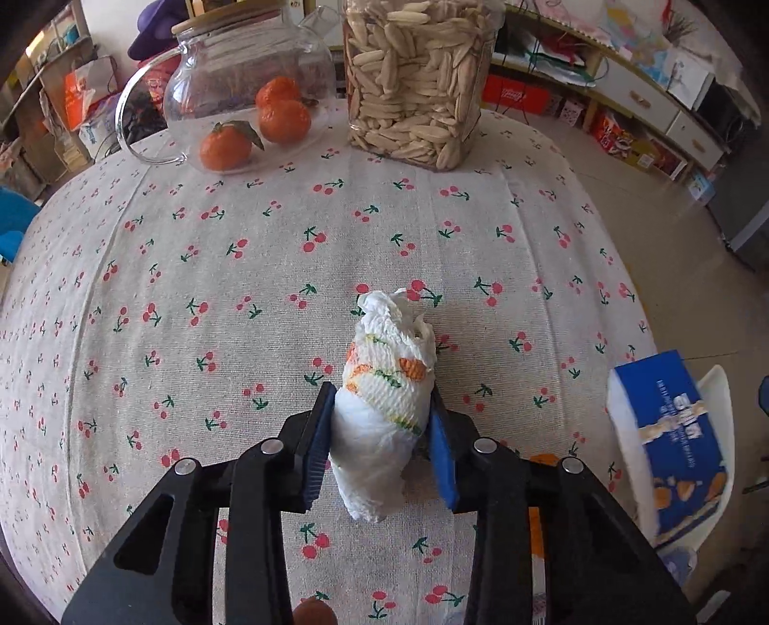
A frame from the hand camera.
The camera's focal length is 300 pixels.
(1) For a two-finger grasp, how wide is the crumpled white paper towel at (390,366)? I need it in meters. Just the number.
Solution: 0.034
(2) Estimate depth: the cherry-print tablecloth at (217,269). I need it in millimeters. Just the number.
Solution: 150
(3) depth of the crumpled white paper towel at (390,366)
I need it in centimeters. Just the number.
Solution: 9.8
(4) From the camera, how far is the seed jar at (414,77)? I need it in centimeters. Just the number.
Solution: 13.1
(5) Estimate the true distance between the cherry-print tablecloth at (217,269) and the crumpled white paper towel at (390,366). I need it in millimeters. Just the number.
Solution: 118
